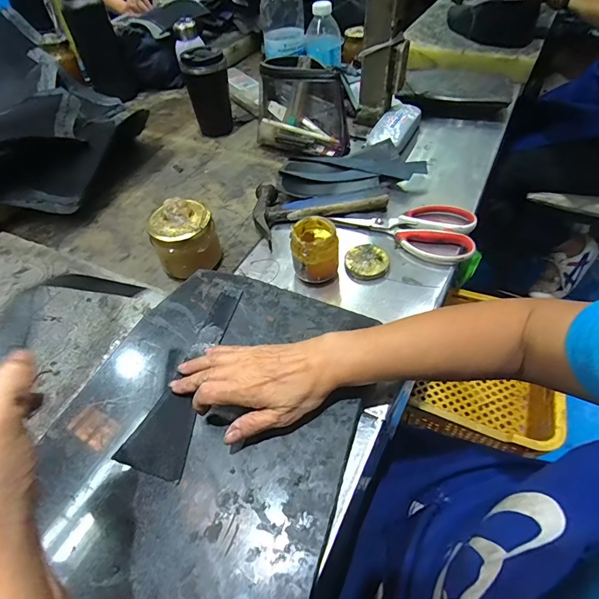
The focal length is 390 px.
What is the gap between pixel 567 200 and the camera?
0.927 m

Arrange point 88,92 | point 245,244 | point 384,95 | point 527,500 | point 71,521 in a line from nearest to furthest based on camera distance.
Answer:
1. point 527,500
2. point 71,521
3. point 245,244
4. point 384,95
5. point 88,92

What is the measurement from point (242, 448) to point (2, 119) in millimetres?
708

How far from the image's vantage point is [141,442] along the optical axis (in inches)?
13.84

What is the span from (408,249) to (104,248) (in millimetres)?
450

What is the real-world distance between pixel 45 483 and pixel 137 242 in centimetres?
35.5

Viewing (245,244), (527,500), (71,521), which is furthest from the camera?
(245,244)

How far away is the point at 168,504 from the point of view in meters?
0.326

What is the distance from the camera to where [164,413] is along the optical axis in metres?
0.366

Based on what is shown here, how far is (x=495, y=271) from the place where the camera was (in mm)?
1302

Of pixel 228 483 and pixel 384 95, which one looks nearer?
pixel 228 483

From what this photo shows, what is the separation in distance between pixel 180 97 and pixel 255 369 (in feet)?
2.710

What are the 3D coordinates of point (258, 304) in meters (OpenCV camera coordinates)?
(-0.046, 0.004, 0.440)

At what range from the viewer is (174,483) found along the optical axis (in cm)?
33.4

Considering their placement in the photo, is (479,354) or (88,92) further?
(88,92)

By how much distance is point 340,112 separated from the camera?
0.641 m

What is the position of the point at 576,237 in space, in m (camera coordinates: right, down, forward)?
(0.809, -0.183, 1.116)

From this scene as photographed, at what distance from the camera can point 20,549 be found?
19.1 centimetres

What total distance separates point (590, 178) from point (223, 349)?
984 millimetres

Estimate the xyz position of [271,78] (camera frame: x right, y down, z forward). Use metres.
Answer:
(-0.046, -0.370, 0.626)

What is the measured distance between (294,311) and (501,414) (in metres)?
0.472

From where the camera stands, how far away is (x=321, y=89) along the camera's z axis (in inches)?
25.85

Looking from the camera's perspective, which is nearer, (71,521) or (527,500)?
(527,500)
